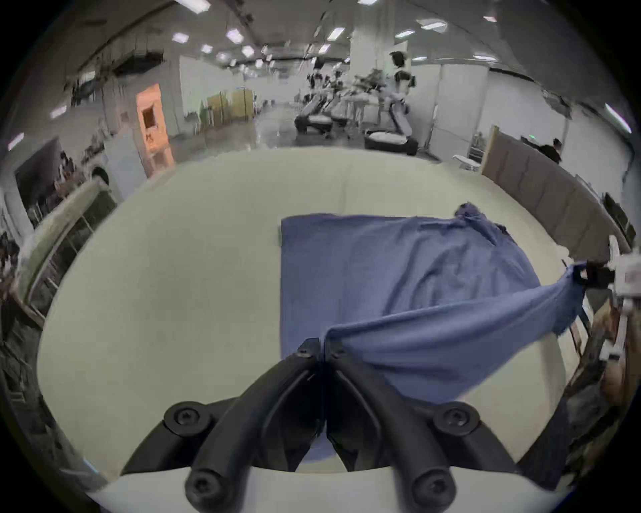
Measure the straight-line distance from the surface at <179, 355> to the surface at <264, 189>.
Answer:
43.1 cm
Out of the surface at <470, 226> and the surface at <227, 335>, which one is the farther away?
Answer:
the surface at <470, 226>
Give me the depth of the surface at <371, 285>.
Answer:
26.9 cm
